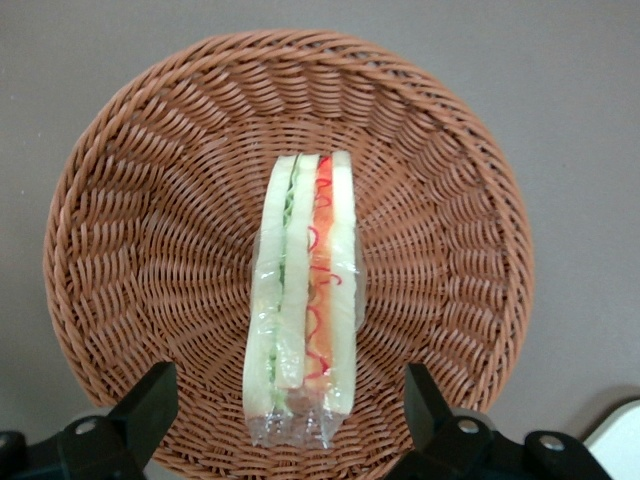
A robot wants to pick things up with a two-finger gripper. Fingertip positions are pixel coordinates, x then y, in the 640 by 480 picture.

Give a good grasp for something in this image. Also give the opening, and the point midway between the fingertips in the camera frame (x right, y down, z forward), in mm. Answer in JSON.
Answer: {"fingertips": [[232, 282], [381, 289]], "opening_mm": 73, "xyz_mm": [-8, 20, 190]}

